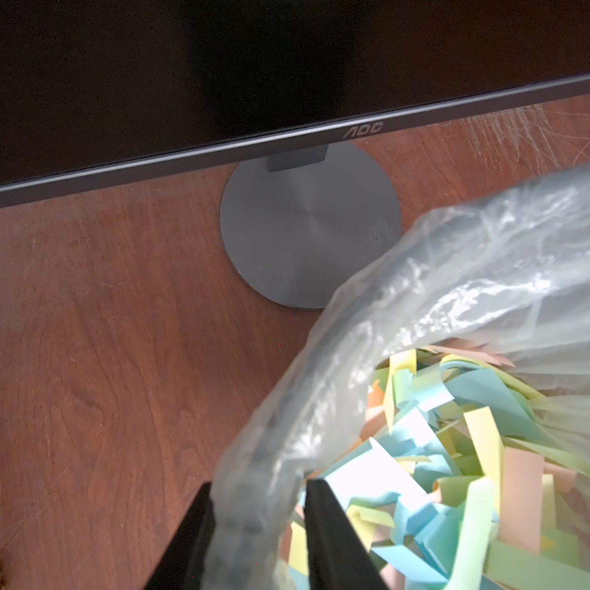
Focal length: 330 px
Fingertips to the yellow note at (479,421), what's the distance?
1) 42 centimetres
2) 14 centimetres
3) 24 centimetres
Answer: 2) 14 centimetres
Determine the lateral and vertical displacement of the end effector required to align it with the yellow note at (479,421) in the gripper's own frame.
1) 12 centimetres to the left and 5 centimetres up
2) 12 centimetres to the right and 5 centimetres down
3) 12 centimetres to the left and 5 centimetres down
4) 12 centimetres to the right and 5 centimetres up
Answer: 2) 12 centimetres to the right and 5 centimetres down
